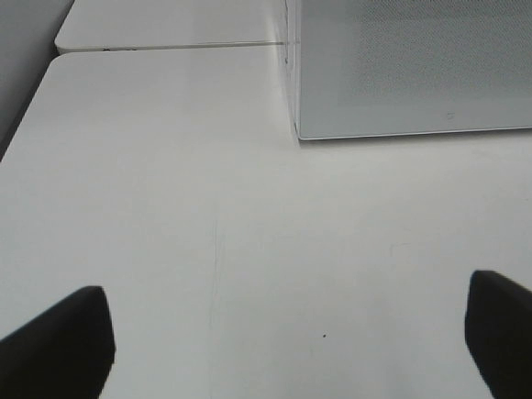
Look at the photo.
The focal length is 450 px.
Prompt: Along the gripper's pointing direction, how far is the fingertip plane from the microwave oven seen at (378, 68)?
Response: 0.38 m

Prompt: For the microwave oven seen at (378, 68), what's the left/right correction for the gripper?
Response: right 0.09 m

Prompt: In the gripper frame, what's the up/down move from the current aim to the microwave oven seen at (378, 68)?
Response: up 0.03 m

